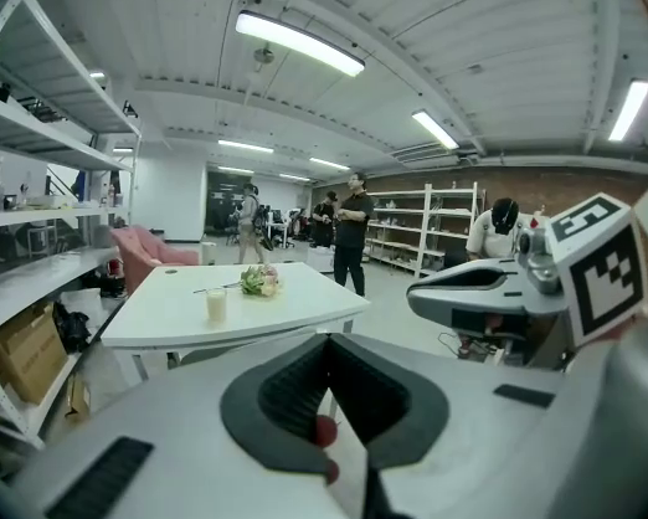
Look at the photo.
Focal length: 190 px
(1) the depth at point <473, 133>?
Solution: 2149 millimetres
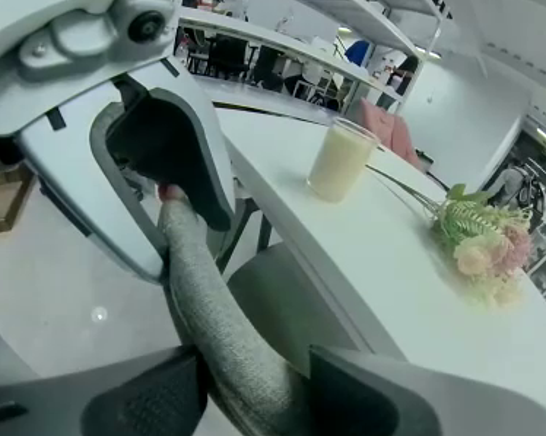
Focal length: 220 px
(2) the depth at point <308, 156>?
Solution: 346 millimetres
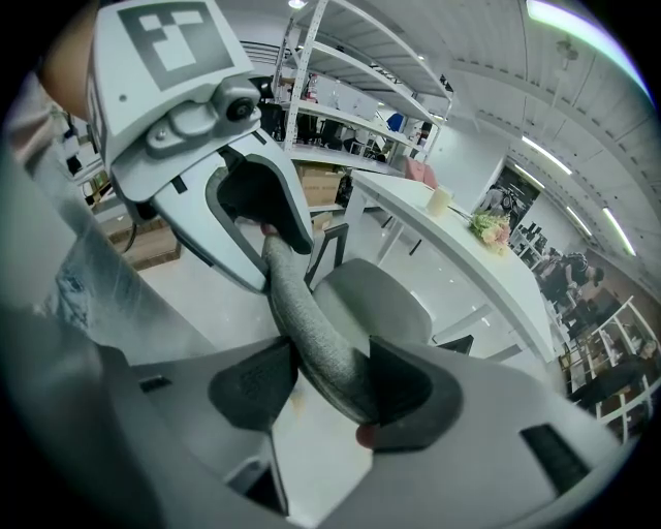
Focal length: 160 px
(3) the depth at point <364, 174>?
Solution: 502 millimetres
